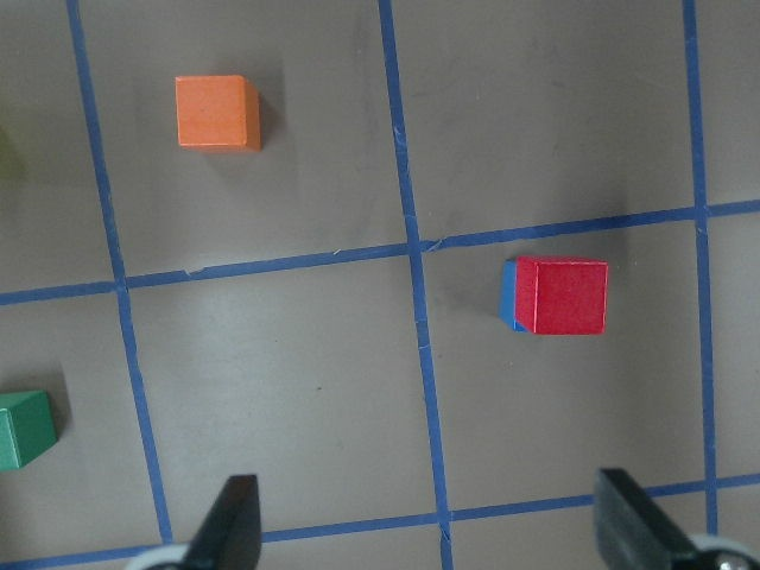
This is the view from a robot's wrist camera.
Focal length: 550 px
The vertical component of the small solid matte red cube at pixel <561, 291>'s offset from the gripper axis, in the wrist image, is 3.0 cm up.
The forward offset of the blue block from the gripper's fingertips along the approach axis is 28.1 cm.
In the gripper's forward direction, the gap from the tips to the green cube at pixel <27, 432> measures 27.1 cm.
In end-effector coordinates, the vertical delta from the gripper's pointing axis to the blue block is 4.1 cm up.
Measured left/right from the fingertips, the blue block sits 8.8 cm to the right.
